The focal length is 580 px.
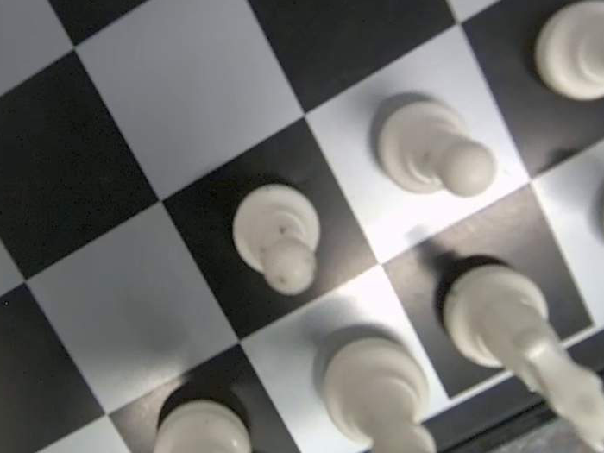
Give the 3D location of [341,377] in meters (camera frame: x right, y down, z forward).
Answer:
(0.006, 0.027, 0.120)

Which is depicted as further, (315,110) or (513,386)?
(513,386)

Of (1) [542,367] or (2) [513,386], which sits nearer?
(1) [542,367]

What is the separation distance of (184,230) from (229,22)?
38mm

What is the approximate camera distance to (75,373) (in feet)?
0.384

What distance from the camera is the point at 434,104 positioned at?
10.9 cm

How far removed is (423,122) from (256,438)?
2.72 inches

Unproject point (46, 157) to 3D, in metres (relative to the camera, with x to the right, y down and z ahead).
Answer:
(-0.049, -0.012, 0.104)

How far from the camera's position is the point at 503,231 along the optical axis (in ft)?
0.401

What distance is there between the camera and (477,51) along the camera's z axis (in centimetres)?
11.1

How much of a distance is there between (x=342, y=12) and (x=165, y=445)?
0.085m

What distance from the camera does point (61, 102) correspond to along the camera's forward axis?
101 mm

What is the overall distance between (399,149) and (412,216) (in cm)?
1.5

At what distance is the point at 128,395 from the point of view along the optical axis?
0.120 meters

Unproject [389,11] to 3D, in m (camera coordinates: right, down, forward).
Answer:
(0.015, -0.037, 0.107)

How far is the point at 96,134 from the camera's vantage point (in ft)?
0.341

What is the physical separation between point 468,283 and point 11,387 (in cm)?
9.4

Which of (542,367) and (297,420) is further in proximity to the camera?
(297,420)

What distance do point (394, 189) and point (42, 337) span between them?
76mm

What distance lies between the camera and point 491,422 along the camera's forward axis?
0.134 metres

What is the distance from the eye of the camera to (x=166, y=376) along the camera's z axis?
120 mm
